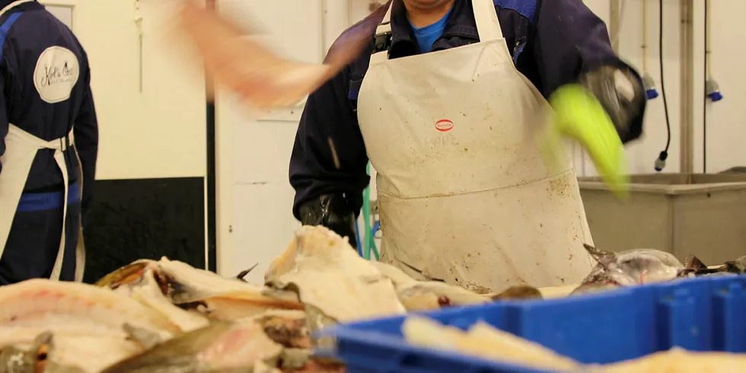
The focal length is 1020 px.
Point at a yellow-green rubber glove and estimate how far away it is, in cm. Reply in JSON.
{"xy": [588, 134], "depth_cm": 200.7}
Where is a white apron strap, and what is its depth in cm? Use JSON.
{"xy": [65, 202], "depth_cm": 371.5}
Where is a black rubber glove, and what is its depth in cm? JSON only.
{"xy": [619, 97], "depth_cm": 216.4}
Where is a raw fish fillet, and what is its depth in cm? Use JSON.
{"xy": [333, 277], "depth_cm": 175.1}
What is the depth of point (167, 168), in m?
4.42
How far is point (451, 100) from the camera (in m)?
2.51
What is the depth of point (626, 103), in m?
2.17
